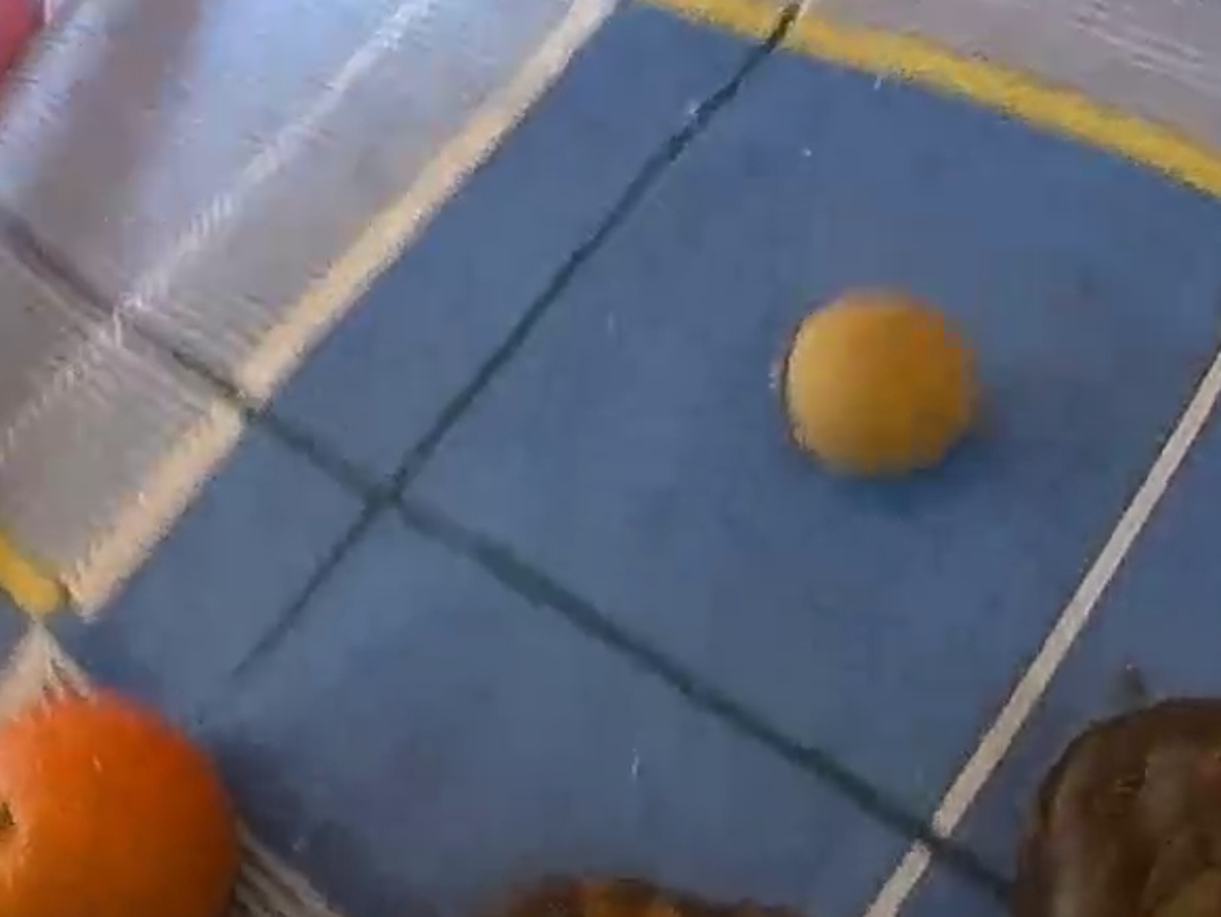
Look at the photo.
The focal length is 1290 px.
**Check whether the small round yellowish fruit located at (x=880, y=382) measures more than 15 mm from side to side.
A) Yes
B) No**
A

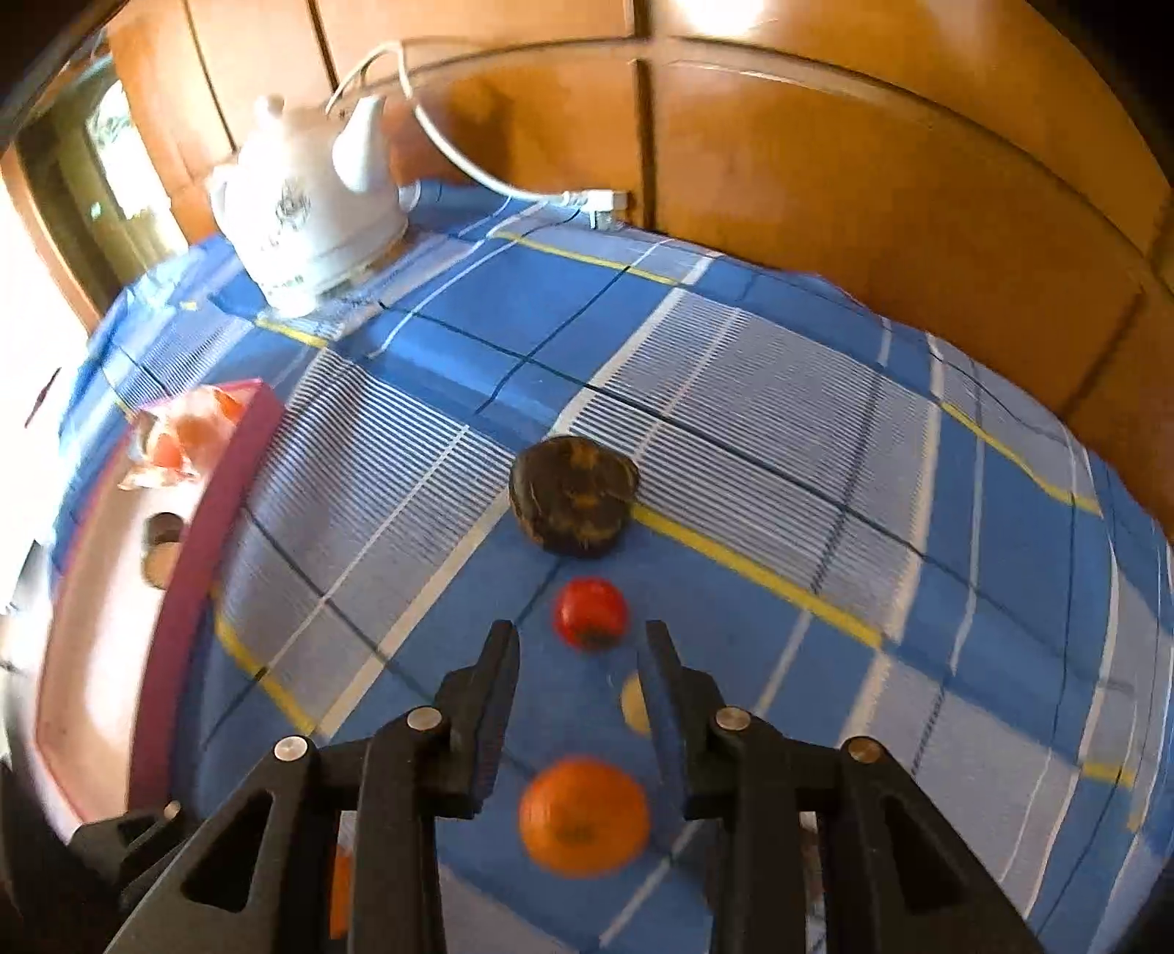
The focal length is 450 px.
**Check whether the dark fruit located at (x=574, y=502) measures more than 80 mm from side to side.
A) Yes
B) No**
B

